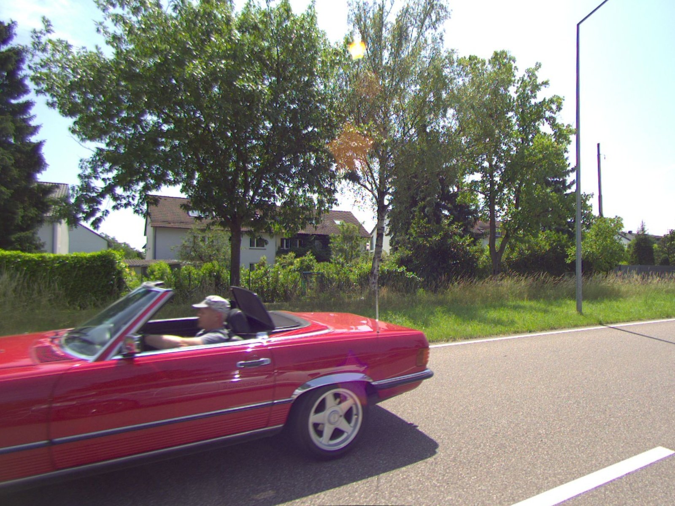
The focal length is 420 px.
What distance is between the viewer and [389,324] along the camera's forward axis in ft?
11.6

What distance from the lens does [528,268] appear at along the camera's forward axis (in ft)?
84.4

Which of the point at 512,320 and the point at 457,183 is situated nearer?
the point at 512,320

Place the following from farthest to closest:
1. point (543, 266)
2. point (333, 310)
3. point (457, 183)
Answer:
point (543, 266)
point (457, 183)
point (333, 310)

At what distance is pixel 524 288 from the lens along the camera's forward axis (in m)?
15.3

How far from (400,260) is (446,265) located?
403 centimetres

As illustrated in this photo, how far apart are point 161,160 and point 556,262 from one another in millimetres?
25197

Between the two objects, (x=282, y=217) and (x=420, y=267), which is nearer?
(x=282, y=217)

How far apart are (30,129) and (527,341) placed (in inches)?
1002

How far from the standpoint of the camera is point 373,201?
19.7 meters

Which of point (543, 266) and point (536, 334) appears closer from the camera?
point (536, 334)

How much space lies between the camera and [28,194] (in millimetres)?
22443

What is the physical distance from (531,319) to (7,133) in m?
24.2

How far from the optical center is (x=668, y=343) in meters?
7.33

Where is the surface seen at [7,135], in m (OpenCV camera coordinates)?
(-15.69, -5.38, 21.11)

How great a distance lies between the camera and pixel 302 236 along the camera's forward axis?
48934 millimetres

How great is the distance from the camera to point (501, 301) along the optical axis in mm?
12735

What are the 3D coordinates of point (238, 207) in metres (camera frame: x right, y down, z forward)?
(-2.88, -1.28, 12.46)

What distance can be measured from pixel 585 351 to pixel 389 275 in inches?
566

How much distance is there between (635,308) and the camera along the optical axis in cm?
1176

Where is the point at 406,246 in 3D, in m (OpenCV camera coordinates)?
(4.42, -0.44, 26.40)

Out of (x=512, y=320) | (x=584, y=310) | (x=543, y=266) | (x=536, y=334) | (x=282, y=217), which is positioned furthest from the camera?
(x=543, y=266)

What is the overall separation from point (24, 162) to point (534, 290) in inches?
980
